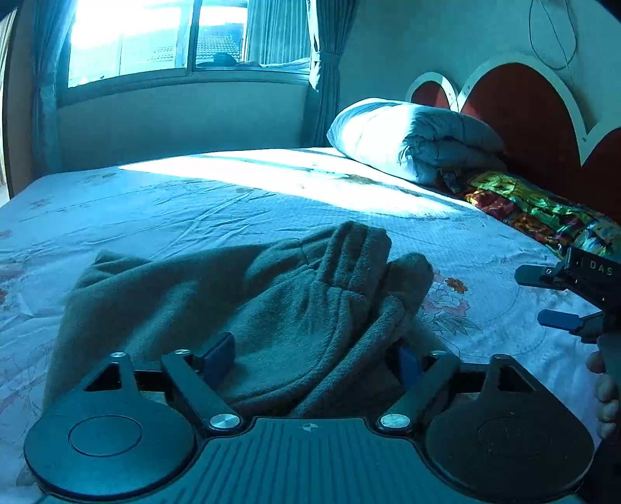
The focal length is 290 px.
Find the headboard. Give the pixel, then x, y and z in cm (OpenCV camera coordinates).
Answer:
[532, 128], at (86.5, -55.0, 78.5)

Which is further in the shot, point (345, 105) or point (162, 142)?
point (345, 105)

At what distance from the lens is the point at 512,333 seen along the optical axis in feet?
0.869

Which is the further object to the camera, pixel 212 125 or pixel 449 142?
pixel 212 125

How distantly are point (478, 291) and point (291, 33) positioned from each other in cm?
308.2

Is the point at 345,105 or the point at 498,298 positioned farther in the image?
the point at 345,105

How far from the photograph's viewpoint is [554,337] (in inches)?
9.95

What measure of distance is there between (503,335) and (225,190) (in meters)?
0.574

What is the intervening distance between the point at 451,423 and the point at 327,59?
1.912m

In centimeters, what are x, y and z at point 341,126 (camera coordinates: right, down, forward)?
(12.5, -58.0, 107.7)

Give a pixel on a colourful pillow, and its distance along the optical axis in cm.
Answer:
(543,213), 56.3 cm

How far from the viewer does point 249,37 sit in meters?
2.143

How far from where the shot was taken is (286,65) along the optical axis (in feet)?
5.654

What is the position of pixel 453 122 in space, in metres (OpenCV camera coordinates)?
(0.463, -0.474, 0.771)

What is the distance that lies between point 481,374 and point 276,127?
180.8 centimetres

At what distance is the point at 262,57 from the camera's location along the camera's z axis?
230.6 centimetres

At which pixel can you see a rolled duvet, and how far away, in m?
(411, 140), 0.747 m

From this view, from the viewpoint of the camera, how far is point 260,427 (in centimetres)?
6.0

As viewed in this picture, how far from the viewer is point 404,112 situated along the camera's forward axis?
78.2 cm

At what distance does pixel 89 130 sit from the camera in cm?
110.4

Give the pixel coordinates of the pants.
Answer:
(248,302)

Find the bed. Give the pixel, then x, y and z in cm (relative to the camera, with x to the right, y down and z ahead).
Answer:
[193, 202], at (-22.9, -13.2, 52.9)
